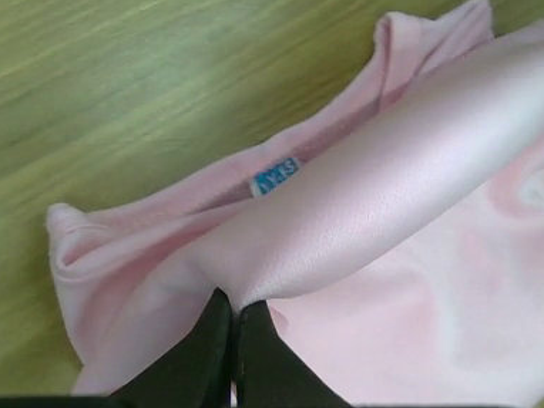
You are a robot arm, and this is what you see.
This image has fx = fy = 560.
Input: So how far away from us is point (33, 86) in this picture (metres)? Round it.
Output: 0.19 metres.
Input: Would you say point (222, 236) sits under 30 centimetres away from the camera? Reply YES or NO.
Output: YES.
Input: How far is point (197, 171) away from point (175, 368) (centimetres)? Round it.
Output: 13 centimetres.
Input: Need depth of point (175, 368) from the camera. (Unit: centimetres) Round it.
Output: 9 centimetres.
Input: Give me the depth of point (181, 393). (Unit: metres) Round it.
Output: 0.08 metres.
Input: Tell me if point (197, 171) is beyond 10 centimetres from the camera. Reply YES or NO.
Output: YES.
